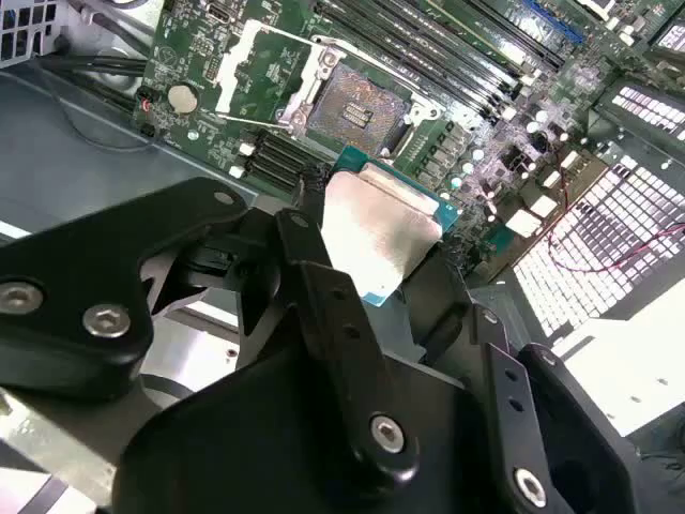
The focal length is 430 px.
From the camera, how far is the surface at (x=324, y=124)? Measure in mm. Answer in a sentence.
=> The surface at (x=324, y=124) appears at a camera distance of 307 mm.
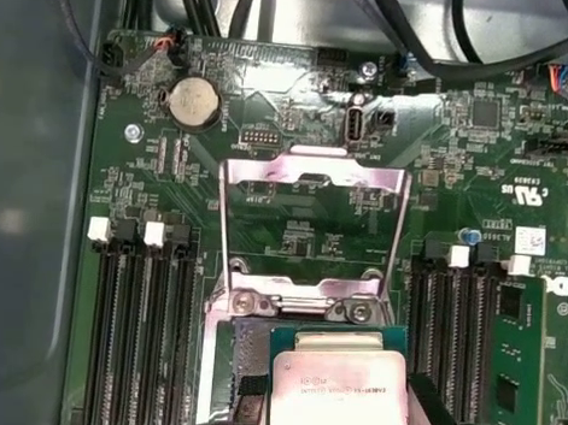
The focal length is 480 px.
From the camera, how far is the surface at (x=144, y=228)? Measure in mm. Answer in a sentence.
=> The surface at (x=144, y=228) appears at a camera distance of 195 mm.
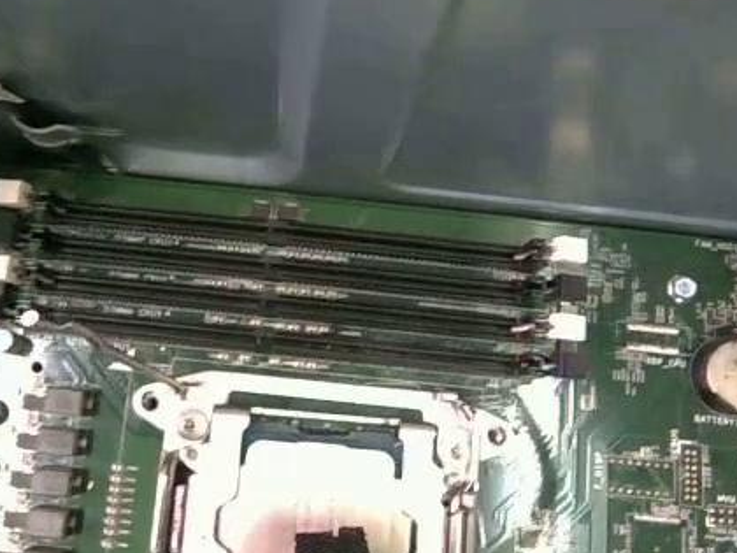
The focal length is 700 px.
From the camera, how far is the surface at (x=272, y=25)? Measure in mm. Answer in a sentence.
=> The surface at (x=272, y=25) appears at a camera distance of 125 mm.
